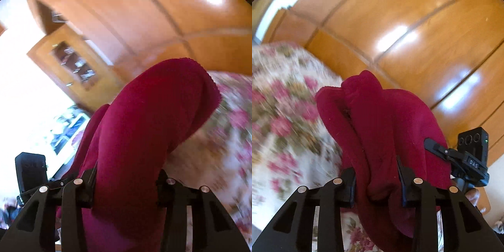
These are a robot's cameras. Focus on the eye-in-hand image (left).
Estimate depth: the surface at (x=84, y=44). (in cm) 181.7 centimeters.
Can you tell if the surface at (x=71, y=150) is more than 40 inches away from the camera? Yes.
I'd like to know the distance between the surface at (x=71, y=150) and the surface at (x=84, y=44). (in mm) 2020 millimeters.
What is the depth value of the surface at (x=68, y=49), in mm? 1733 millimeters.
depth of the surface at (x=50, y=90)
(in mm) 1806 millimeters.
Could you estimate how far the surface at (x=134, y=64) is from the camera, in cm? 73.5 centimeters.
